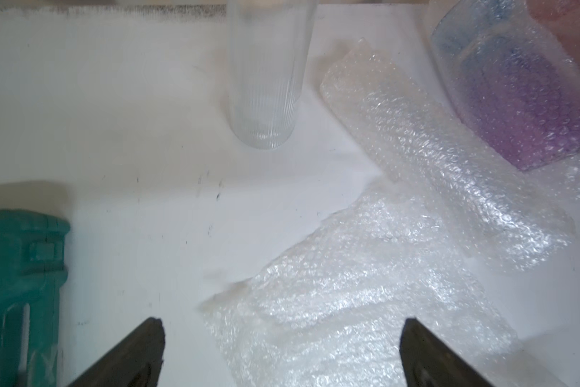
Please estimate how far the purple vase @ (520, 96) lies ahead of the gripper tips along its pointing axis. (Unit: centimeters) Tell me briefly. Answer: 27.2 cm.
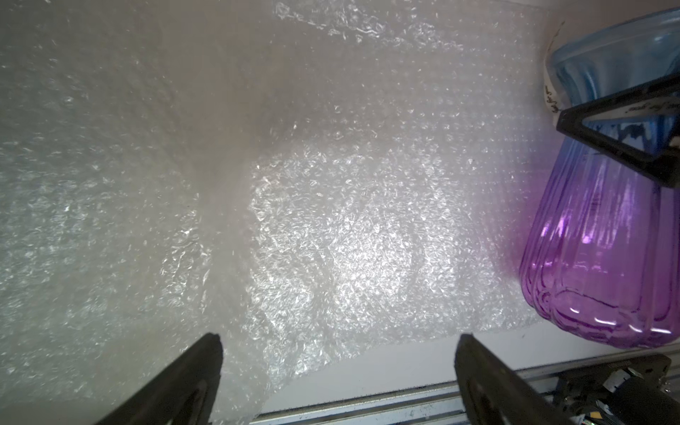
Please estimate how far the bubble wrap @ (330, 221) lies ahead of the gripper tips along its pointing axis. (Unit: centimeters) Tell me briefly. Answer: 12.2 cm.
